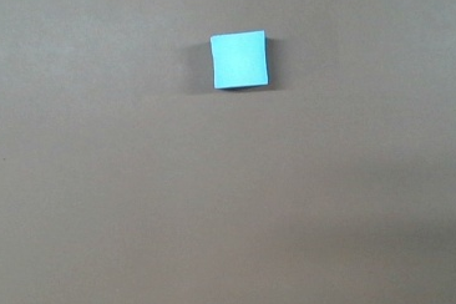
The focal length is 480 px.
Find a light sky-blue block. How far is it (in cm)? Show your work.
Pixel: (238, 52)
Edge pixels: (237, 34), (242, 86)
Span in pixels = √((242 - 237)² + (86 - 34)²) = 52 px
Physical span ≈ 5.8 cm
Distance = focal length × physical span / span in pixels = 480 × 5.8 / 52 = 53.5 cm
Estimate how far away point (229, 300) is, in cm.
64.9
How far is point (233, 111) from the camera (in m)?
0.61
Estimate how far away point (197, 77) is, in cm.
60.9
